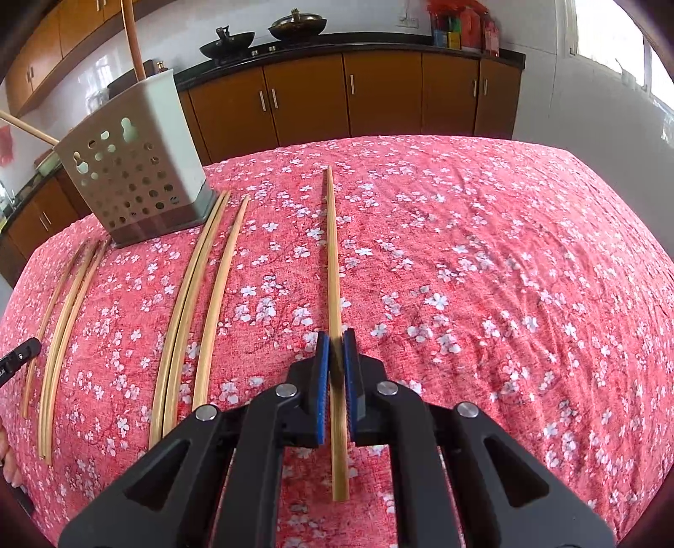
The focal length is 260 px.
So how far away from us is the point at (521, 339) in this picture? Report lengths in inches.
Around 4.6 inches
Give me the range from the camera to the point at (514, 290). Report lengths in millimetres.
Around 137 millimetres
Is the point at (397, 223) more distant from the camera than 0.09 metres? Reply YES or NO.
YES
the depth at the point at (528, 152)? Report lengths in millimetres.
Around 288 millimetres
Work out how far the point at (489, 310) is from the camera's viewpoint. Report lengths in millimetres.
Around 131 millimetres
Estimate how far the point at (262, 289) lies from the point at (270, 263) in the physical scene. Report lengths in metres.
Around 0.023 metres
